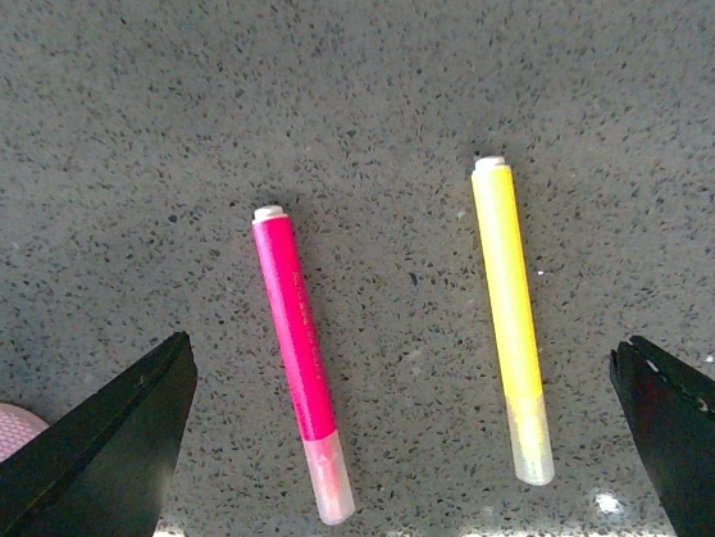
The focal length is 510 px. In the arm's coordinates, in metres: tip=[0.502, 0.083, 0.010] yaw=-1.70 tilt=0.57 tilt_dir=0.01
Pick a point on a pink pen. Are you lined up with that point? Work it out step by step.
Pink pen: pixel (273, 232)
Spot straight below the gripper: (395, 302)
Gap right in the picture ≈ -0.048 m
Gap up in the picture ≈ 0.028 m
Picture right, in the arm's axes = (cos(yaw), sin(yaw)) = (cos(-1.70), sin(-1.70)) = (-0.129, -0.992)
Picture up, in the arm's axes = (-sin(yaw), cos(yaw)) = (0.992, -0.129)
Move = gap right × picture right + gap up × picture up = -0.048 × (-0.129, -0.992) + 0.028 × (0.992, -0.129) = (0.034, 0.044) m
Goal = tip + move = (0.502, 0.083) + (0.034, 0.044) = (0.536, 0.127) m
Length of the move = √(0.034² + 0.044²) = 0.056 m
Lined up (within 0.02 m)? 0.056 ≥ 0.02, so no
